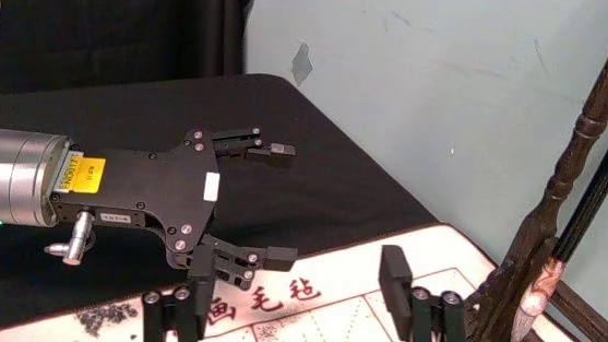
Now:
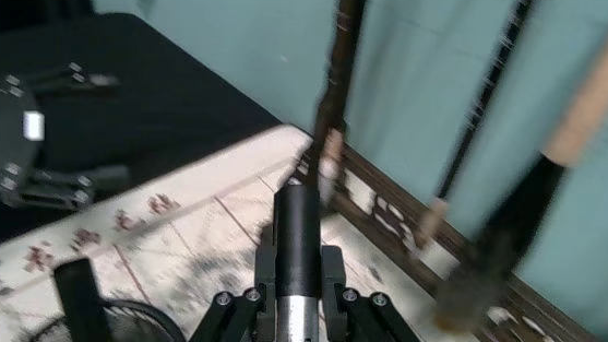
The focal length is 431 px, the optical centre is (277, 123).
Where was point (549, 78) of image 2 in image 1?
out of view
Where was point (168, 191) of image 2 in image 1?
[311, 277]
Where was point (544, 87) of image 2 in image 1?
out of view
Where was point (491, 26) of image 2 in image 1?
out of view
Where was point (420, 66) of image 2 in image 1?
out of view
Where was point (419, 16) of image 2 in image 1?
out of view
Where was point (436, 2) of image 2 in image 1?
out of view
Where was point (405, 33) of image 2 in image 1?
out of view
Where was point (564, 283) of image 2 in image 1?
out of view
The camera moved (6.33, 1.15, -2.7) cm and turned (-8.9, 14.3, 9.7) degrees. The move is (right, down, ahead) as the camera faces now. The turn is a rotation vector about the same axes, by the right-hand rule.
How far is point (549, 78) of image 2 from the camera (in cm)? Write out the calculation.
In image 1: out of view, so can't triangulate
Depth ≈ 32.8 cm
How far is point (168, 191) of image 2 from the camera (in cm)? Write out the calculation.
In image 1: (311, 277)
Lens distortion: small
Without the rotation = (311, 277) rotated by (8.9, -14.3, -9.7) degrees = (223, 207)
Parallax in x = 223 - 168 = 55 px
Pixels from centre = 223 - 277 = -54 px
Depth = (focal length × move right - pixels from centre × move ahead) / parallax = (431 × 6.33 - (-54) × (-2.7)) / 55 = (2728.23 - 145.8) / 55 = 2582.43 / 55 = 47.0 cm
